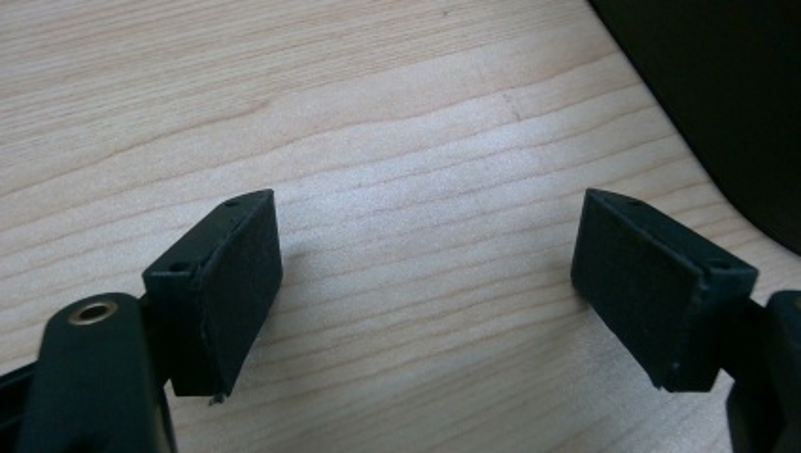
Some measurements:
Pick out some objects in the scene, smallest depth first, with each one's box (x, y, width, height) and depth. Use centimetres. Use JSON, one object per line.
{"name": "black object", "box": [0, 191, 281, 262], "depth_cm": 5.4}
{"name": "black object", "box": [572, 189, 229, 264], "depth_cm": 7.1}
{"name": "black object", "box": [589, 0, 212, 255], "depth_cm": 10.0}

